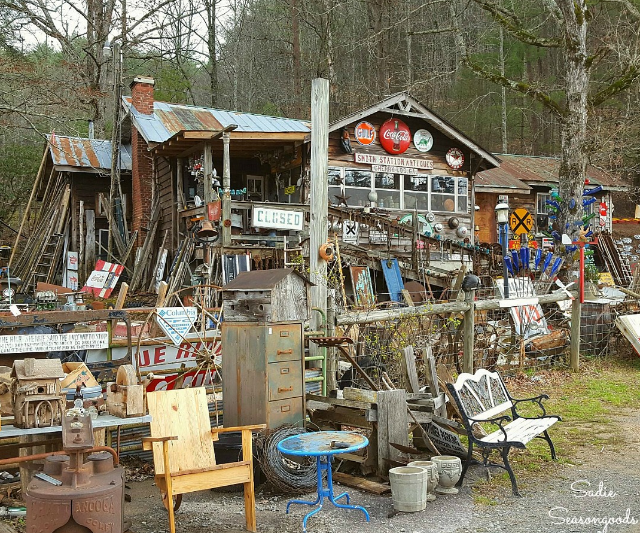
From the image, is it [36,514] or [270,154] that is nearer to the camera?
[36,514]

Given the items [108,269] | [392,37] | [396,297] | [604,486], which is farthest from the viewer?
[392,37]

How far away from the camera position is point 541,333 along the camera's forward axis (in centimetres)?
1120

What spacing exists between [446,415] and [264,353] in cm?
228

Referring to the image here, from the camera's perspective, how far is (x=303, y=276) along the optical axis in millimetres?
6448

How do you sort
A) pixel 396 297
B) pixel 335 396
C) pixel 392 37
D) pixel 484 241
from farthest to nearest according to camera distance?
pixel 392 37 → pixel 484 241 → pixel 396 297 → pixel 335 396

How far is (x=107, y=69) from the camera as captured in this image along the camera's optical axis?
2439cm

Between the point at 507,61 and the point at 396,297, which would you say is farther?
the point at 507,61

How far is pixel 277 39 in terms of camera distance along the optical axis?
93.2ft

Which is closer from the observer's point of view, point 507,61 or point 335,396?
point 335,396

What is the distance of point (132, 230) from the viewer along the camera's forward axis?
20846 mm

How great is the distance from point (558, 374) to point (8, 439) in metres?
8.49

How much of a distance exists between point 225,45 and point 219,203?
19.3 meters

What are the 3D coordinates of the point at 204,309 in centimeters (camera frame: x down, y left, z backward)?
(50, 135, -736)

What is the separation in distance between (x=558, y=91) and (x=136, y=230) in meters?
21.4

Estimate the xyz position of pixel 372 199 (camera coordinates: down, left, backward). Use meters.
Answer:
(-1.98, -1.56, -18.59)

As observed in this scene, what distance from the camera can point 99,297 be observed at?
17.4 m

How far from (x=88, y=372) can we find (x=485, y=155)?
16400 millimetres

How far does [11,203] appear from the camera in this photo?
29931 millimetres

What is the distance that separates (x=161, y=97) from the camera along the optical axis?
2973cm

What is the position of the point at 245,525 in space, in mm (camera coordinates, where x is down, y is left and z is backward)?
(2044, 588, -4965)

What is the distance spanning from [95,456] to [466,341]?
613cm

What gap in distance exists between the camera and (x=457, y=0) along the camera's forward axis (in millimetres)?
20088
